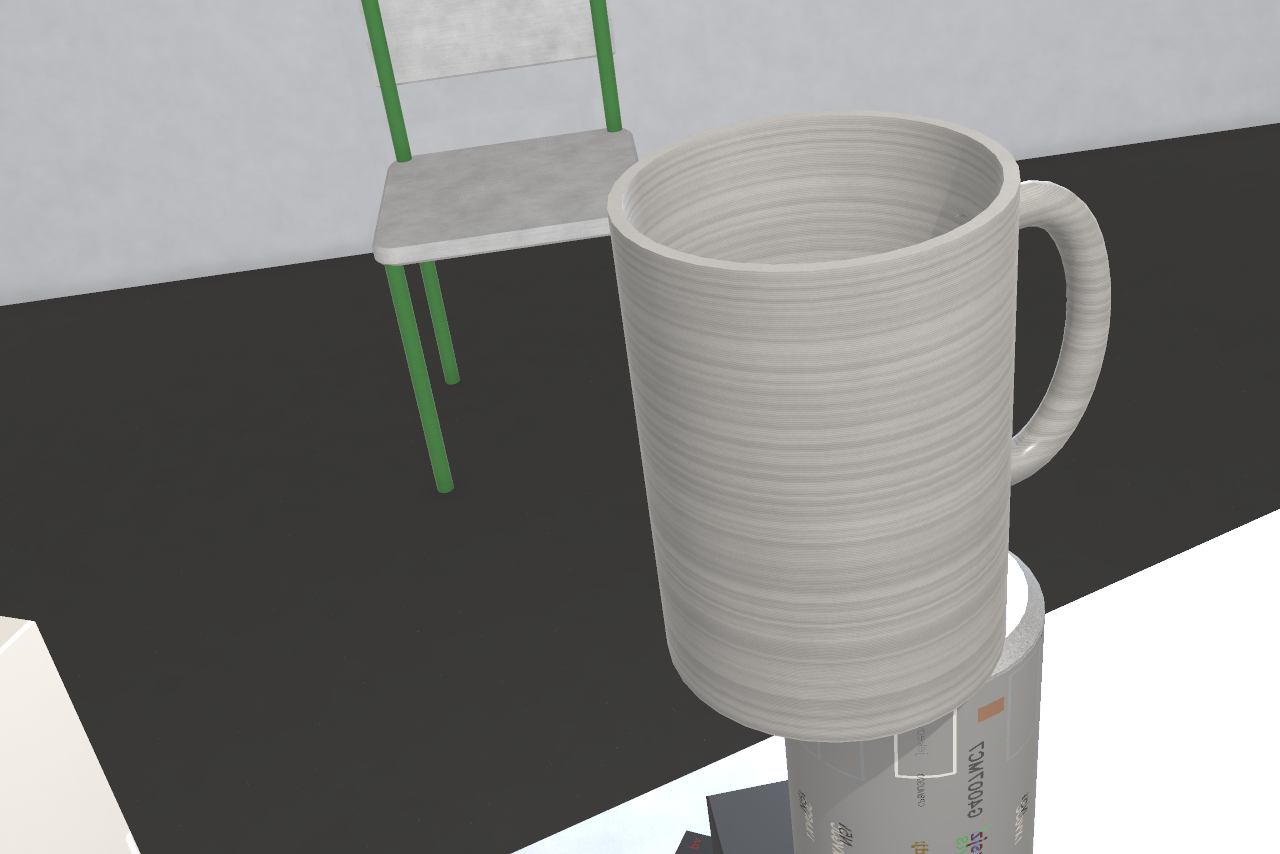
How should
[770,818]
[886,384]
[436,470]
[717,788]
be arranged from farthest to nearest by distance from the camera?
1. [436,470]
2. [717,788]
3. [770,818]
4. [886,384]

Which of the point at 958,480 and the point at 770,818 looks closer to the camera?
the point at 958,480

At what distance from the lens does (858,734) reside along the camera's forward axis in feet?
0.963

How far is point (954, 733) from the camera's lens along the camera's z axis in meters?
0.318

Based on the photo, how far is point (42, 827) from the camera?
1.098ft

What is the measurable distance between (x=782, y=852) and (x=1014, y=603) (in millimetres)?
180

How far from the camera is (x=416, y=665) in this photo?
1966 millimetres

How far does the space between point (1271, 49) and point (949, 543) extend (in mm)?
3369

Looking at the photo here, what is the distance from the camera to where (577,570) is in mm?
2112

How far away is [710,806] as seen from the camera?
48.9 centimetres

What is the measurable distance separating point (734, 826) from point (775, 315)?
0.288 m

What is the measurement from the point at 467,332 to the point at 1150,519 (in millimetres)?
1422

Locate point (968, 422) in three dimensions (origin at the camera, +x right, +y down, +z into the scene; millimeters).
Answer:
(63, -1, 262)

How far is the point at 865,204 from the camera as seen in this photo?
0.308 metres

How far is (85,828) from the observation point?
34.9cm

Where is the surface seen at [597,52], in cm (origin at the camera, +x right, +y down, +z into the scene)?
(-7.4, -64.9, 235.8)

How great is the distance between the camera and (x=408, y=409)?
2601mm

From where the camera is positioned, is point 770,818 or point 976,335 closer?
point 976,335

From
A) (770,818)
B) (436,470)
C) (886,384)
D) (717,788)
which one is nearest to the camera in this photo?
(886,384)

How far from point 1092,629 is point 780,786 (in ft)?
0.849

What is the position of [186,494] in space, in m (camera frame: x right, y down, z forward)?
(-0.811, 0.121, 2.435)

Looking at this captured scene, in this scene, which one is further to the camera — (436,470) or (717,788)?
(436,470)
